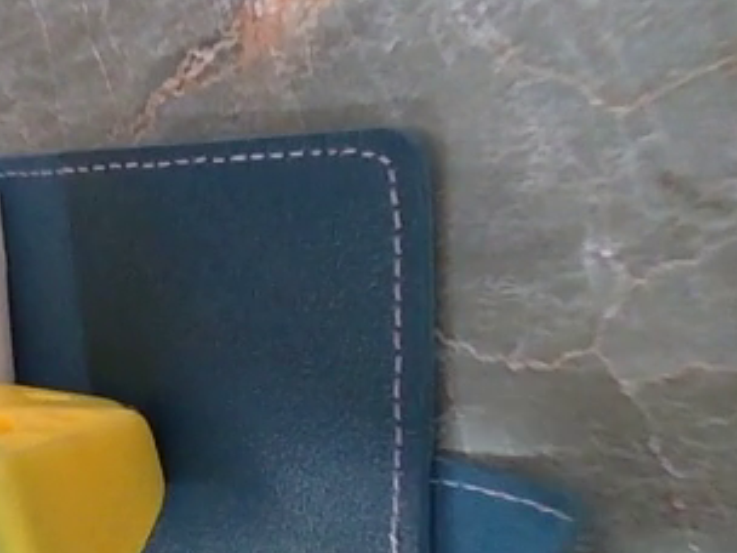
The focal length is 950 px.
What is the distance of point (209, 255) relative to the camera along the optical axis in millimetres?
133

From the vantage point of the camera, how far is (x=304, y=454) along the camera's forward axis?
0.13 m

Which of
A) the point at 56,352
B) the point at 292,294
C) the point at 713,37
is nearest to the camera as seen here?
the point at 713,37

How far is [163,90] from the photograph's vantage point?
0.447 feet

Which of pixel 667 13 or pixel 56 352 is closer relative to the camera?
pixel 667 13

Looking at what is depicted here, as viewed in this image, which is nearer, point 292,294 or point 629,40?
point 629,40

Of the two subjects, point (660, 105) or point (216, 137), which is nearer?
point (660, 105)

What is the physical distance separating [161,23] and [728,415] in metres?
0.09

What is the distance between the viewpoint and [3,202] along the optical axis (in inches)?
5.95

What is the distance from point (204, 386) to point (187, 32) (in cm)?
5.0

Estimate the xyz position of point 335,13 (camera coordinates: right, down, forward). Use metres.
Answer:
(-0.004, -0.033, 0.122)

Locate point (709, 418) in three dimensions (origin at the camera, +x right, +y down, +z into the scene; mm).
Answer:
(37, 16, 107)

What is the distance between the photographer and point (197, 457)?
0.456 feet

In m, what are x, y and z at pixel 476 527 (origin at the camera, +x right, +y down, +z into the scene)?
(0.013, 0.032, 0.121)

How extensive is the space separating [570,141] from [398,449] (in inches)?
1.72

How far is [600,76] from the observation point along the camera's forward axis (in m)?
0.11

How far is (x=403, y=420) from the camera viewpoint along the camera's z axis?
0.12 meters

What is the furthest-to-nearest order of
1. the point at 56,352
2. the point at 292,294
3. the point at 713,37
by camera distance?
the point at 56,352 → the point at 292,294 → the point at 713,37

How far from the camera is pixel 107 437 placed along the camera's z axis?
0.12 metres

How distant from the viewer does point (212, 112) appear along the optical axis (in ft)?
0.43

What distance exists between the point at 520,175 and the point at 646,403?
0.097 feet

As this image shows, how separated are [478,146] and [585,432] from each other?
0.117 ft
